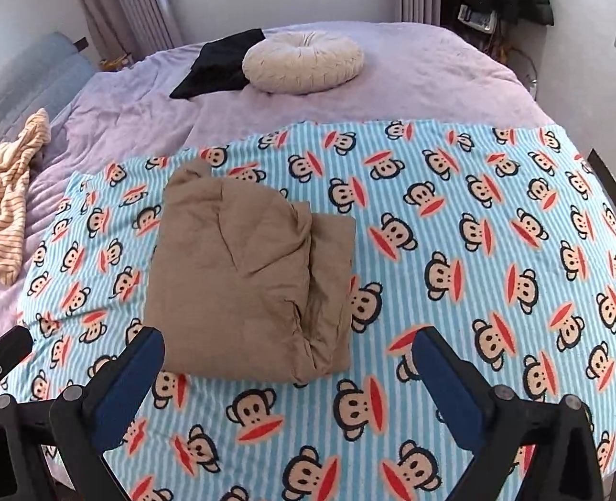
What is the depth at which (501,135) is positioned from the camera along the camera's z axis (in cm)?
56.5

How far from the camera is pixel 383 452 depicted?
0.978 ft

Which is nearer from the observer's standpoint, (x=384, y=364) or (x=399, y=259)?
(x=384, y=364)

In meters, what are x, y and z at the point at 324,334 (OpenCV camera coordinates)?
(0.019, 0.096, 0.326)

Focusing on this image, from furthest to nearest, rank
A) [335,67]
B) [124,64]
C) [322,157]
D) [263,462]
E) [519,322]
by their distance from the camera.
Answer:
1. [124,64]
2. [335,67]
3. [322,157]
4. [519,322]
5. [263,462]

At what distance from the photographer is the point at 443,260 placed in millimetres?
441

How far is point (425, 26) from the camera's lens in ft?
3.419

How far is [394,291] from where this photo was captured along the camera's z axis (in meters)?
0.427

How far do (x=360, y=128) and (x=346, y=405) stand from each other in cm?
56.1

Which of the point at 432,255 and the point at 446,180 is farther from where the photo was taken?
the point at 446,180

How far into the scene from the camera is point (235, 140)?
67.5cm

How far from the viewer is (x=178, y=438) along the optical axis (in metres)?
0.328

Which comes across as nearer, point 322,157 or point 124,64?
point 322,157

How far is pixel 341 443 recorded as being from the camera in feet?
1.026

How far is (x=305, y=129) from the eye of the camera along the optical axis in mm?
633

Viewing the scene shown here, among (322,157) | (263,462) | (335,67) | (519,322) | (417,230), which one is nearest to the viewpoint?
(263,462)

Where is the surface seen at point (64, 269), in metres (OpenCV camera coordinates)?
(-0.559, 0.048, 0.508)

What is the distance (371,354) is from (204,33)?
207.9 cm

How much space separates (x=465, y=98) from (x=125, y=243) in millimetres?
954

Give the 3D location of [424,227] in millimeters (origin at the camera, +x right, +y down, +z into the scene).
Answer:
(201, -38, 478)

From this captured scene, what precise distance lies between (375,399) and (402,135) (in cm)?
53.2

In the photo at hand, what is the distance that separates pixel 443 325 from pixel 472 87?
0.759 m

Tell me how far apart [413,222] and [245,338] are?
13.32 inches
